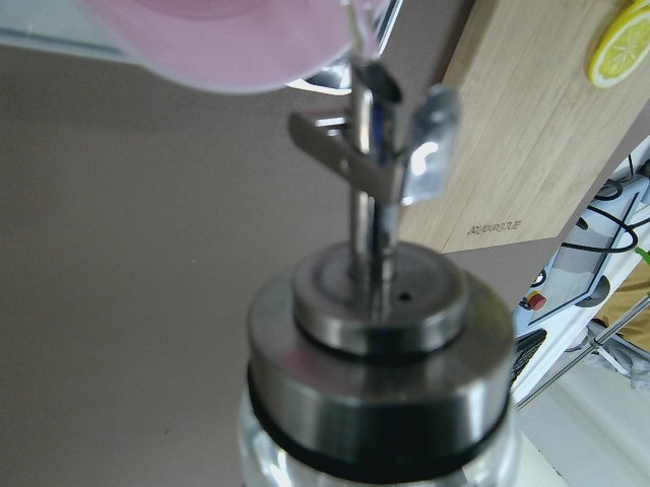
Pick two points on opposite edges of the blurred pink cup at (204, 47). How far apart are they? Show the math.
Real span ≈ 4.9 cm
Endpoints: (121, 47), (348, 47)
Span in pixels = 348 - 121 = 227 px
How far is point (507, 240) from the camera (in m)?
0.445
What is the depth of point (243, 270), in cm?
31.9
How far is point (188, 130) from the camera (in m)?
0.236
